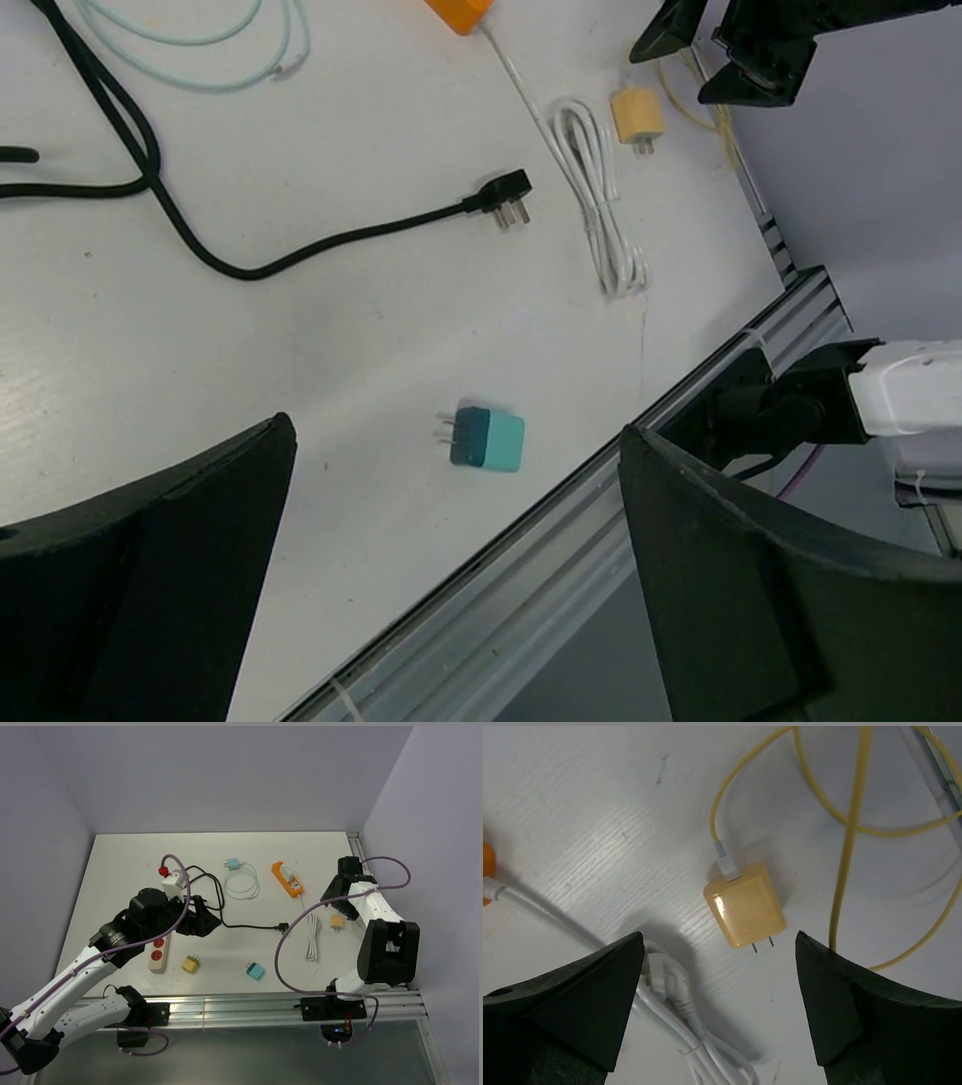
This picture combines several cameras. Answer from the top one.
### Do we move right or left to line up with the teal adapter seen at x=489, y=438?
For the teal adapter seen at x=489, y=438, it's right.

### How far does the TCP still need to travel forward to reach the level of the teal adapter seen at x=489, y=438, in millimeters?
138 mm ahead.

